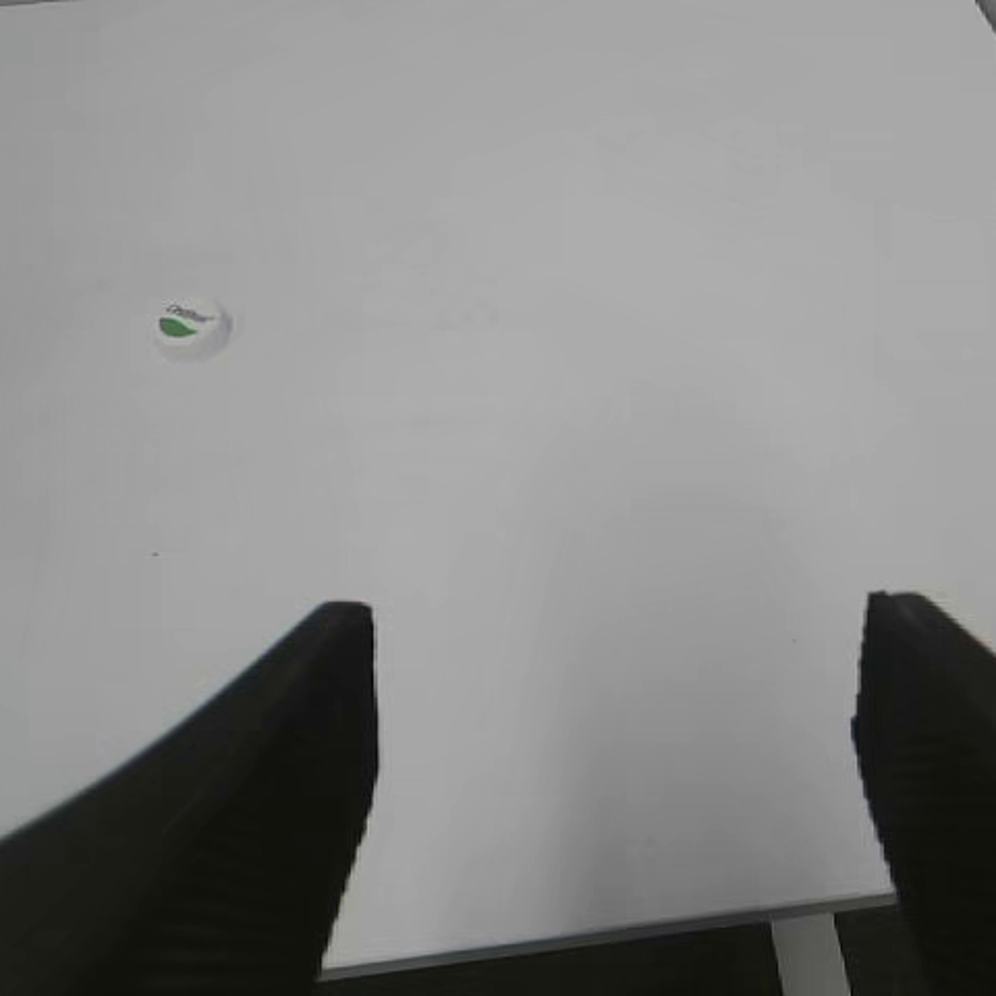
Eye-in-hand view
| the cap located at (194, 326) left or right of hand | Left. |
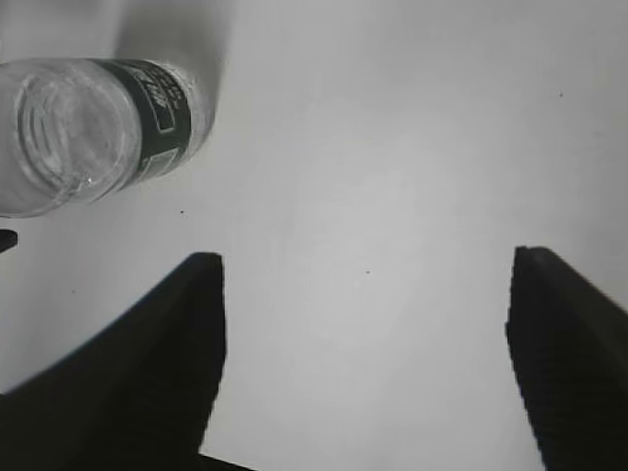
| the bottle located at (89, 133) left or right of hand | Left. |
